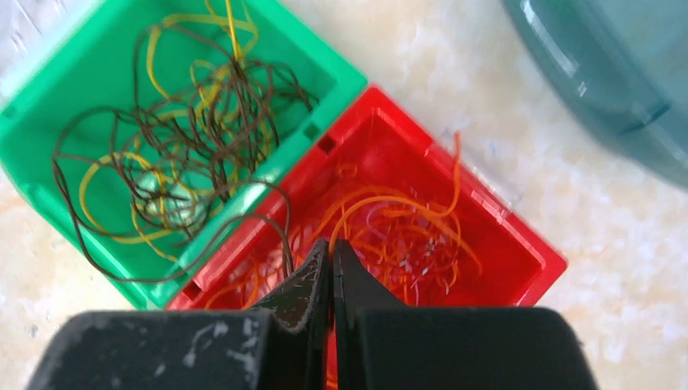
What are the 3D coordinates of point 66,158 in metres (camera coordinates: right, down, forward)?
(-0.156, -0.022, 0.195)

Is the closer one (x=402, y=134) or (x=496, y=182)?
(x=402, y=134)

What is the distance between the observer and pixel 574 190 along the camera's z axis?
9.00 inches

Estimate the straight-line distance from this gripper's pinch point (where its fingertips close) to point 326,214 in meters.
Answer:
0.047

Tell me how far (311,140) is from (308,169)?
0.043ft

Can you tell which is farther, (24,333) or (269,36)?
(24,333)

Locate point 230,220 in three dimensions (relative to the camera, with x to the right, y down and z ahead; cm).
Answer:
(-5.0, 1.0, 15.5)

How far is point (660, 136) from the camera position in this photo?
146 mm

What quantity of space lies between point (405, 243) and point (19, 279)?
267mm

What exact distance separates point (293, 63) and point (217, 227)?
3.42 inches

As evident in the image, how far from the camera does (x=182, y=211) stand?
221 millimetres

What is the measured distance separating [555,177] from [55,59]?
11.33 inches

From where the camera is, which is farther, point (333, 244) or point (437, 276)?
point (437, 276)

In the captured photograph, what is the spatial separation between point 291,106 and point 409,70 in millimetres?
89

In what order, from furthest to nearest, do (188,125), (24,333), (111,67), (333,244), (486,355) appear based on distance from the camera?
(24,333)
(188,125)
(111,67)
(333,244)
(486,355)

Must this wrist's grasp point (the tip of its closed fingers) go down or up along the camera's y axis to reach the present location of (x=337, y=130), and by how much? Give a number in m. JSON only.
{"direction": "up", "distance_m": 0.050}

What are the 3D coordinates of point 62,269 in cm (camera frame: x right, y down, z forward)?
(-19.6, 5.0, 24.1)

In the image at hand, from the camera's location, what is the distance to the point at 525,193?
230 millimetres

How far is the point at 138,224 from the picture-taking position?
0.214 m

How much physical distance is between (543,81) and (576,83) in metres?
0.080

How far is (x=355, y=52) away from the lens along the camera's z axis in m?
0.238

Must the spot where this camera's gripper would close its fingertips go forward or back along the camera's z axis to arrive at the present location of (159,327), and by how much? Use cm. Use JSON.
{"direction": "back", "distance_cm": 11.7}

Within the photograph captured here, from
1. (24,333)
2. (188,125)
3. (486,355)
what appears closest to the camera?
(486,355)

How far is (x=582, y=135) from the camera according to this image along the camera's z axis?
22.9 centimetres

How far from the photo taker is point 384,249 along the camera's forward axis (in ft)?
0.624

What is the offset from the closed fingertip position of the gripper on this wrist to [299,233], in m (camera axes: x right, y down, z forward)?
(-0.021, 0.000, 0.051)

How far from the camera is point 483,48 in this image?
0.768 ft
